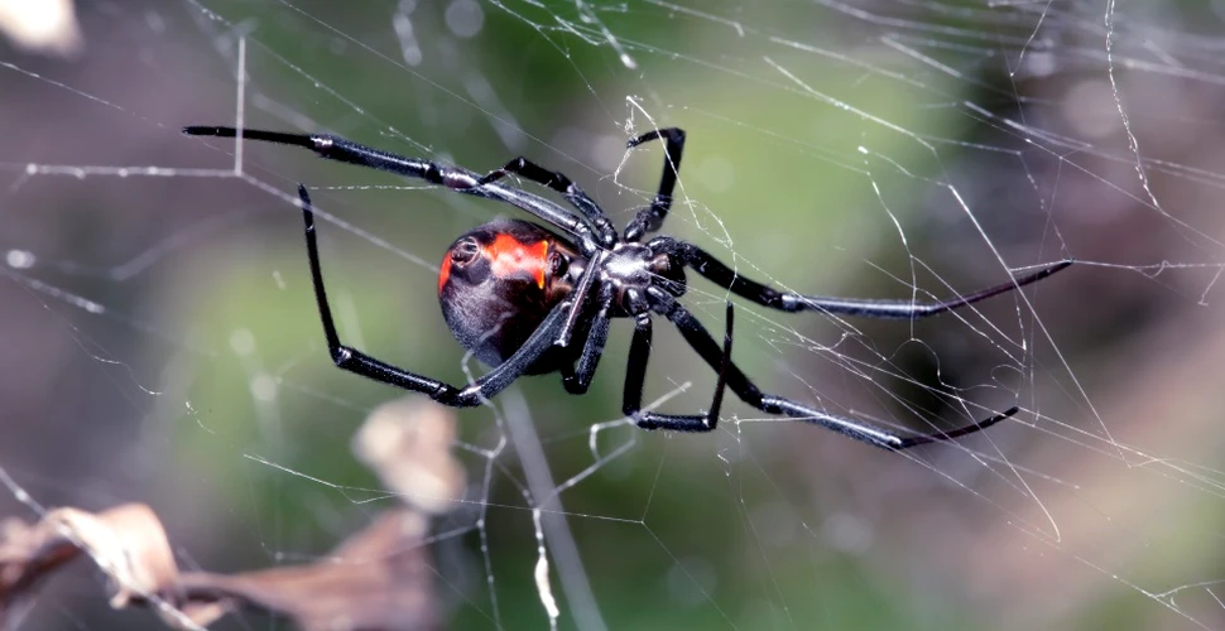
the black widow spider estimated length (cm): 3.9
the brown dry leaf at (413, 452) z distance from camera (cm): 6.6
